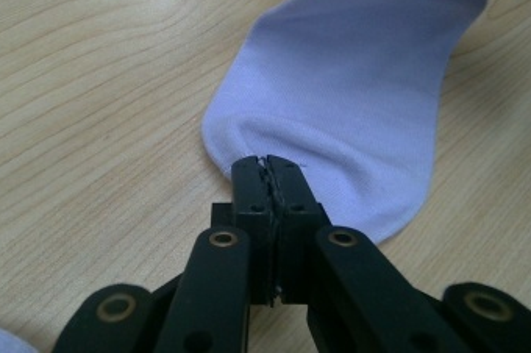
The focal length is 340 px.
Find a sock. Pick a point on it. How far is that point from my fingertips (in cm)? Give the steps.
Where the fingertips would meet: pixel (255, 188), depth ~ 11.4 cm
Sock: pixel (328, 92), depth ~ 12.1 cm
Forward = object depth - fingertip depth = 12.1 - 11.4 = 0.7 cm
Right of the fingertips ~ 2.7 cm
Down from the fingertips ~ -3.4 cm
Total distance = sqrt(forward**2 + right**2 + down**2) = sqrt(0.7**2 + 2.7**2 + (-3.4)**2) = 4.4 cm
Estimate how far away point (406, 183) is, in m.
0.10
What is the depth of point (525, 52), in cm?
15.2
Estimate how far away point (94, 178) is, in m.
0.12
